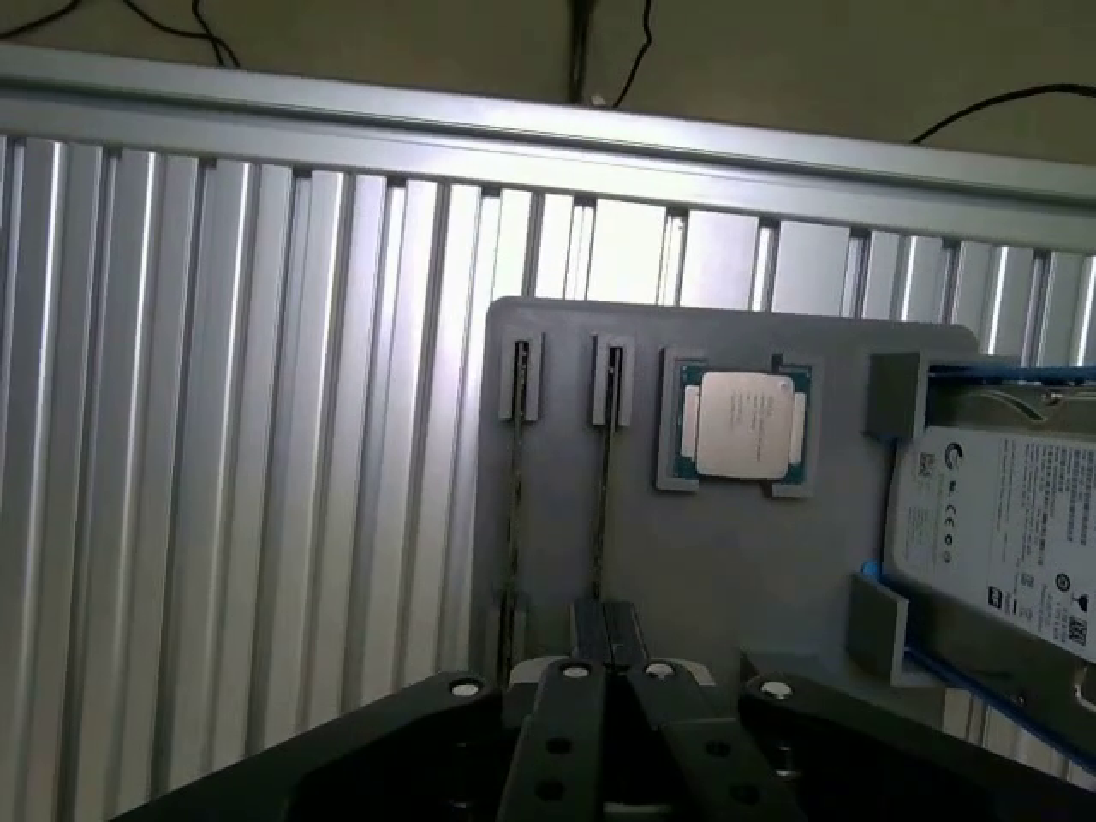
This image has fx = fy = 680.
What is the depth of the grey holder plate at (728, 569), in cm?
28.6
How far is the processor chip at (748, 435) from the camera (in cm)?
26.9
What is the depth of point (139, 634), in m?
0.288
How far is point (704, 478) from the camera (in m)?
0.281
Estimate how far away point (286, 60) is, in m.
1.107
